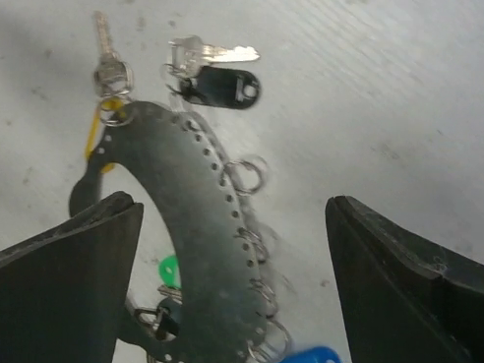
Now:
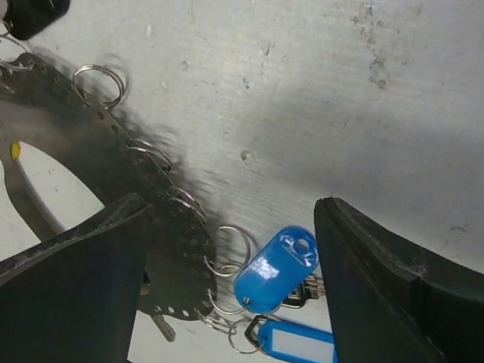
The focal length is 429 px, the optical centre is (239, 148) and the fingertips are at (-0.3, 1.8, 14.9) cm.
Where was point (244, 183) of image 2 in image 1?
[309, 300]
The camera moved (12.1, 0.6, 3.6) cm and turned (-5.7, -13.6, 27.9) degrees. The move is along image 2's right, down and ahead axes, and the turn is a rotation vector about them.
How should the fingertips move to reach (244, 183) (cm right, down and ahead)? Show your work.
Same point in image 1: (309, 300)
Lens distortion: small
With the camera's turn undone = (309, 300) rotated by (5.7, 13.6, -27.9) degrees = (472, 188)
Parallax in x = 472 - 244 = 228 px
Pixels from centre = 472 - 239 = 233 px
Depth = (focal length * move right - pixels from centre * move ahead) / parallax = (429 * 12.1 - 233 * 3.6) / 228 = (5190.9 - 838.8) / 228 = 4352.1 / 228 = 19.1 cm
Right of the camera = (x - centre x) * depth / focal length = (244 - 239) * 19.1 / 429 = 0.2 cm
Down from the camera = (y - centre y) * depth / focal length = (183 - 148) * 19.1 / 429 = 1.6 cm
Offset = (right, down, depth) - fingertips = (0.2, 1.6, 19.1) - (-0.3, 1.8, 14.9) = (0.5, -0.2, 4.2) cm
Would the fingertips close on that exact spot? no
